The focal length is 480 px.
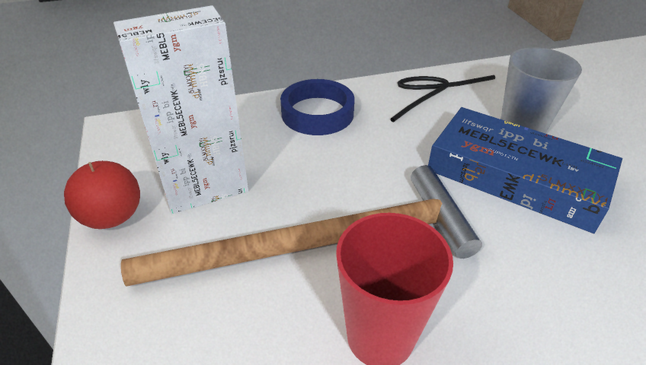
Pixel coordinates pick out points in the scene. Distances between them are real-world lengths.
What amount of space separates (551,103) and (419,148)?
0.510 feet

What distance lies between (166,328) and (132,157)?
246 millimetres

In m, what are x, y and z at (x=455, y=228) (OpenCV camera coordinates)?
(0.126, 0.044, 0.459)

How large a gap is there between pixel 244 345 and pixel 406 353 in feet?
0.429

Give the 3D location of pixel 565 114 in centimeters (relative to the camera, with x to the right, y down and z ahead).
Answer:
(32.4, -9.1, 64.3)

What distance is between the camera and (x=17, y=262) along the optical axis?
144.3cm

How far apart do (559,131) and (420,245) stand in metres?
0.362

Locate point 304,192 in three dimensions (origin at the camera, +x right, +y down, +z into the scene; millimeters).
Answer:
(-21, 10, 530)

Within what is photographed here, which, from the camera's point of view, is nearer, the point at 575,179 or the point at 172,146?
the point at 172,146

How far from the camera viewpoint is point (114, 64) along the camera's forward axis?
232.1cm

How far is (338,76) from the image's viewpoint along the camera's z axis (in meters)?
2.248

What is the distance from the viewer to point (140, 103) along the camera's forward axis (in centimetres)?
41.1

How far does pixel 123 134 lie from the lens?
1.983 ft

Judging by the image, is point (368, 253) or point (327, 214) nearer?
point (368, 253)

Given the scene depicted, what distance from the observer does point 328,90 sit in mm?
657

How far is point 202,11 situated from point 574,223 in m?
0.415

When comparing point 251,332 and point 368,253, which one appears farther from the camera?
point 251,332

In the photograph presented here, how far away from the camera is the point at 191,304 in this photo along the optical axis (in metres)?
0.424

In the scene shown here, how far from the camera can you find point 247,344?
0.397 metres

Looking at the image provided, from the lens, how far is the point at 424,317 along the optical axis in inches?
12.88

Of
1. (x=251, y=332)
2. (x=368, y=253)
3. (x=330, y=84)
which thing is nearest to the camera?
(x=368, y=253)

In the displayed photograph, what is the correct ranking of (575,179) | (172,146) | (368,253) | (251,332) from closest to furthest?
1. (368,253)
2. (251,332)
3. (172,146)
4. (575,179)

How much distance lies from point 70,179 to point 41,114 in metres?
1.833
